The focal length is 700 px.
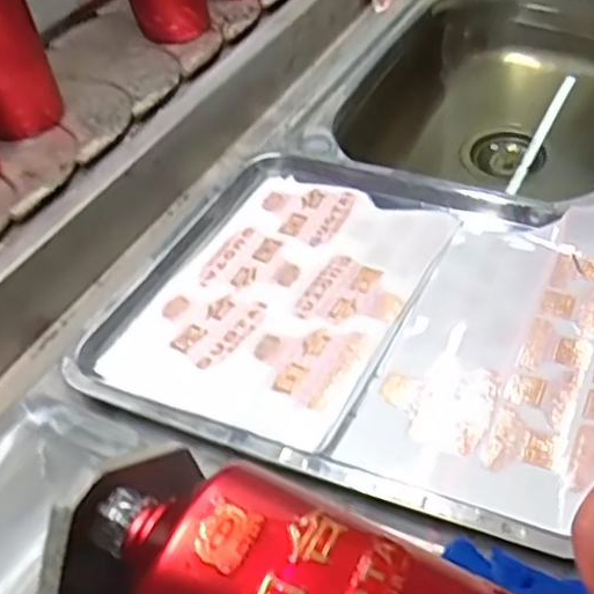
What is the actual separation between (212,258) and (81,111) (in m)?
0.238

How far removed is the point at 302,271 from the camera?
548mm

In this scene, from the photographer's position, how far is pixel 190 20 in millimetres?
773

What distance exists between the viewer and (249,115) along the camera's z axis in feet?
2.506

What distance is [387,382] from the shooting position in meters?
0.462

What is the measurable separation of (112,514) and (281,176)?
39.1cm

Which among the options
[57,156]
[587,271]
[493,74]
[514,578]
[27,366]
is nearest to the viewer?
[514,578]

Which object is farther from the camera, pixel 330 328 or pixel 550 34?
pixel 550 34

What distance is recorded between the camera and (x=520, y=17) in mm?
879

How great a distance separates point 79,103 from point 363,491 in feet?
1.636

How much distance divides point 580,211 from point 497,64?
371mm

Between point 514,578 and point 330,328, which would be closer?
point 514,578

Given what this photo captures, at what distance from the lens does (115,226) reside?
2.033 feet

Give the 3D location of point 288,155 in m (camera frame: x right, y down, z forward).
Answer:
(-0.004, -0.123, 0.635)

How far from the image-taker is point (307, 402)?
45.7 centimetres

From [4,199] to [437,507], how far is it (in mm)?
435

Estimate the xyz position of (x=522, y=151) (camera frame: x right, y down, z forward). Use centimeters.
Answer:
(25.0, -16.1, 75.5)

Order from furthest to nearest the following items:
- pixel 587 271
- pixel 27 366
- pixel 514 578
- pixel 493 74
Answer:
pixel 493 74
pixel 27 366
pixel 587 271
pixel 514 578

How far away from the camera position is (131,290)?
536 mm

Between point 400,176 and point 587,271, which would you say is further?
point 400,176

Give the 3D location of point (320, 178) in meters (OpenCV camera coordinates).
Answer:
(0.023, -0.102, 0.622)

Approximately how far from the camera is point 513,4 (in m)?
0.865

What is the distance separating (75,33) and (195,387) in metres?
0.487
